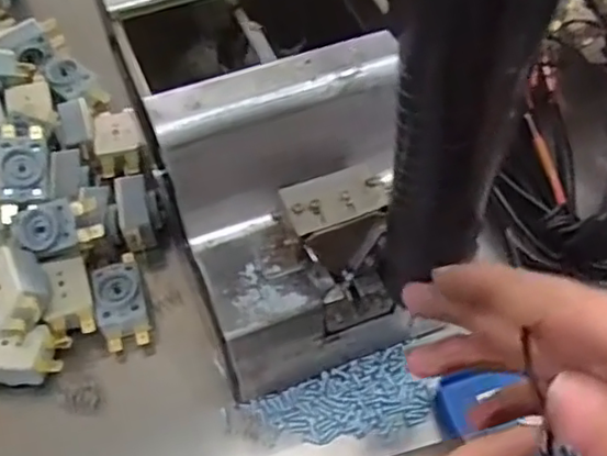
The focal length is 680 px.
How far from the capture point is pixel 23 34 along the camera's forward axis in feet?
1.589

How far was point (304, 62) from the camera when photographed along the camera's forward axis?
28.6cm

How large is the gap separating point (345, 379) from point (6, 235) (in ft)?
0.652

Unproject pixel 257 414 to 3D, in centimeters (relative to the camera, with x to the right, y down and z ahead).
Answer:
(-2.3, 9.5, 34.3)

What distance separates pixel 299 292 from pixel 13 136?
0.211 metres

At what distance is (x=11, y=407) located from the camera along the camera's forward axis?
355 mm

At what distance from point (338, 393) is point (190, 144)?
0.498 ft

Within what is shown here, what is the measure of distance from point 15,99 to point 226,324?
251mm

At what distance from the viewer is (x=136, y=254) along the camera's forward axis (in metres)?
0.402

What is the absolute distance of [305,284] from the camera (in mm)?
298

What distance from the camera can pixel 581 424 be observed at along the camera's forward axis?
187 millimetres

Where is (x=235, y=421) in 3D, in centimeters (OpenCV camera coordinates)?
(-3.4, 9.9, 34.3)

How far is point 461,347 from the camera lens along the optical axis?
0.255 metres

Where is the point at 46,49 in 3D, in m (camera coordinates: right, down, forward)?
(-0.180, -0.123, 0.492)

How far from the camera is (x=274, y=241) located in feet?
1.009

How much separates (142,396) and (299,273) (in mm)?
121

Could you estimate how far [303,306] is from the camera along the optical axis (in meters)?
0.292

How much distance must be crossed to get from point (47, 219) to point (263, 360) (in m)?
0.147
